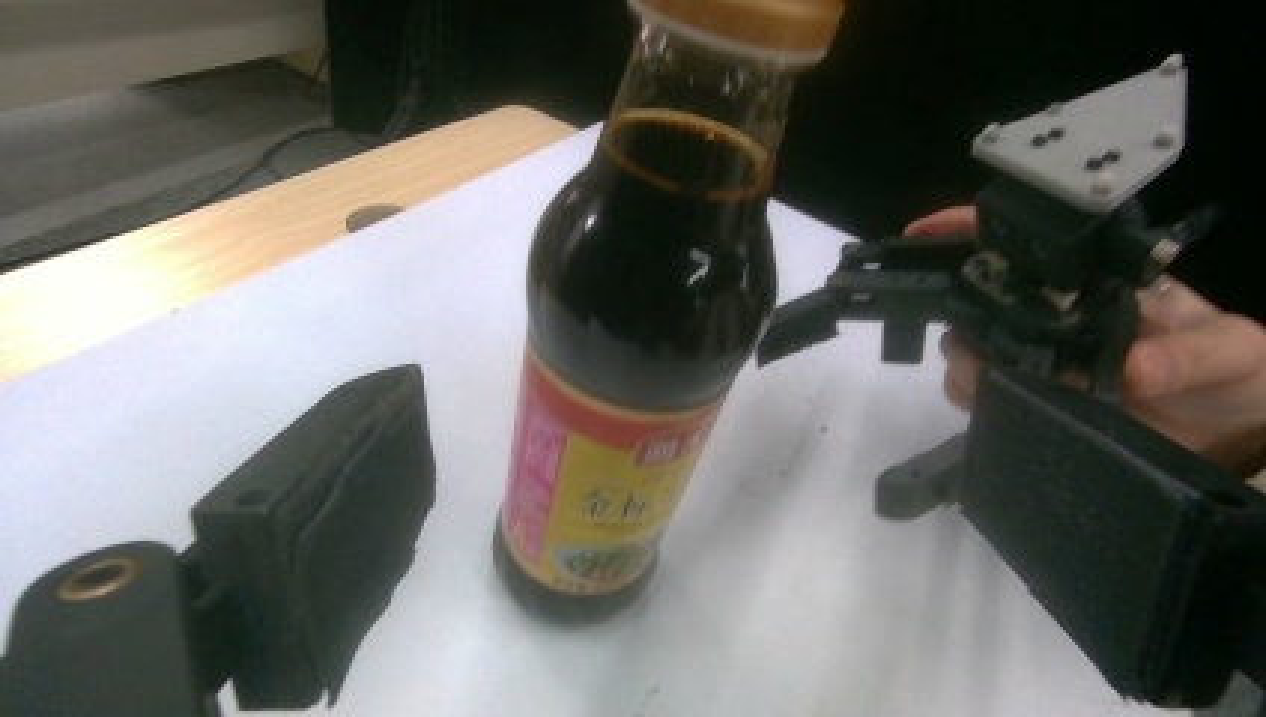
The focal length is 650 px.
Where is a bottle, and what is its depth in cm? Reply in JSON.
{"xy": [652, 279], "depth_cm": 14.4}
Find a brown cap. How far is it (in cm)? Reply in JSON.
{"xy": [762, 31], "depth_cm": 11.3}
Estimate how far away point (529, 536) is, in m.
0.21
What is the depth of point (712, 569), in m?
0.29
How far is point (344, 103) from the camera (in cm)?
161.4
